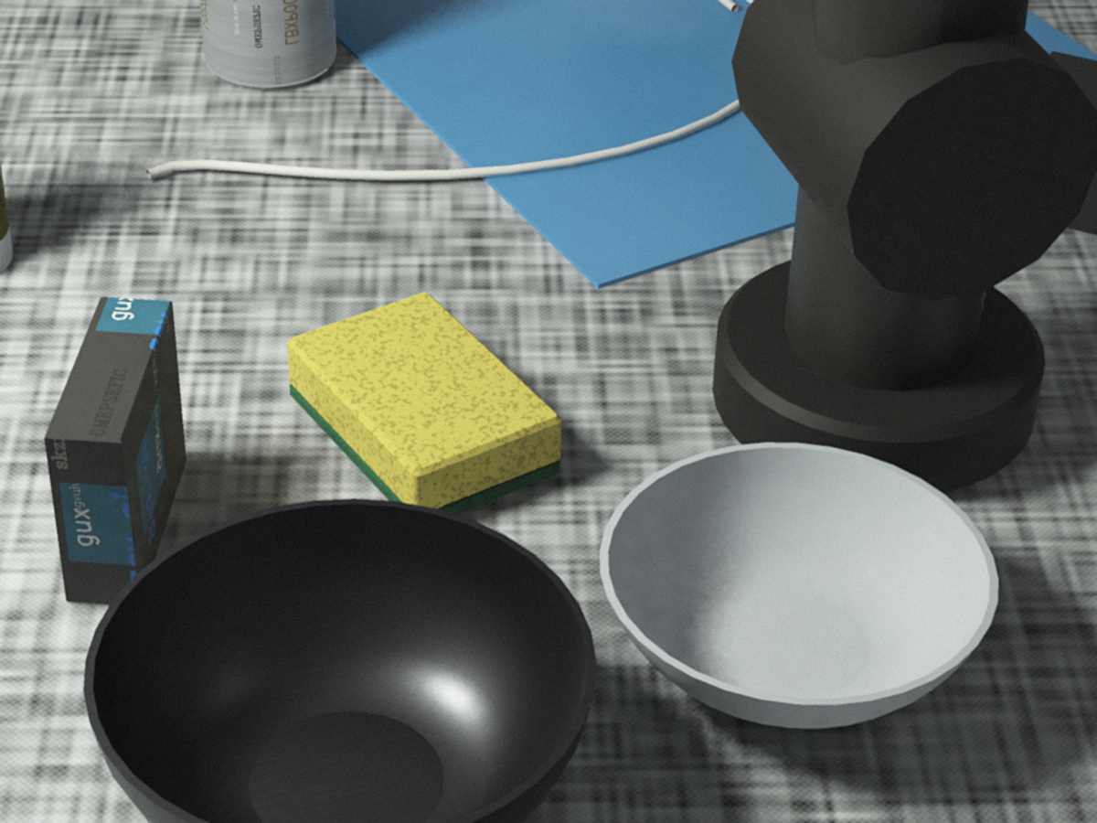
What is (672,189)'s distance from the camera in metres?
1.121

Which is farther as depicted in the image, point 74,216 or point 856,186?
point 74,216

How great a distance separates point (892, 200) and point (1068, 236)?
0.264 metres

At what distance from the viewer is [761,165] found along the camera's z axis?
3.739 ft

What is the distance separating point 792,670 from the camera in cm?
86.2

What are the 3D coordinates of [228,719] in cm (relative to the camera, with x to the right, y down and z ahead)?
(-11.1, 10.6, 83.0)

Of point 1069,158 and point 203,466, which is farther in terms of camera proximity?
point 203,466

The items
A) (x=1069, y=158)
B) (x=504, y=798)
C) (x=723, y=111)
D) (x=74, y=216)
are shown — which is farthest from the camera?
(x=723, y=111)

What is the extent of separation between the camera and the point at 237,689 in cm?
83.7

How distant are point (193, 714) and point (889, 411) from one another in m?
0.296

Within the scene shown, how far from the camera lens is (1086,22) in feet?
4.155

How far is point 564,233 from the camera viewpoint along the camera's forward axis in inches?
42.88

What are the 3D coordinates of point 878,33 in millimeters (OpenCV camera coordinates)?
(117, -134, 855)

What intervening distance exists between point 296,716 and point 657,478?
0.160m

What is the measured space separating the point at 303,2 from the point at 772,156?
239 millimetres

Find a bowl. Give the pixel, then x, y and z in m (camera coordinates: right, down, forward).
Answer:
(797,582), at (0.093, 0.064, 0.899)

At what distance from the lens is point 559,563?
2.992 ft

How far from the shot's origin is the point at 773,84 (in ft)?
2.979
